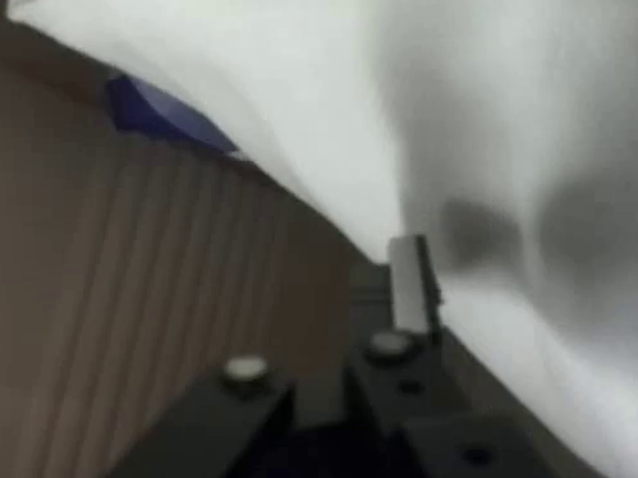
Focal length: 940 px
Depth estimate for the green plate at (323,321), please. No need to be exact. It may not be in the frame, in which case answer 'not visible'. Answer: not visible
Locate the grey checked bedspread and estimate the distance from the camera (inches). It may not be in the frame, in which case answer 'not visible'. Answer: not visible
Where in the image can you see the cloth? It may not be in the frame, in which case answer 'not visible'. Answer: (561,13)
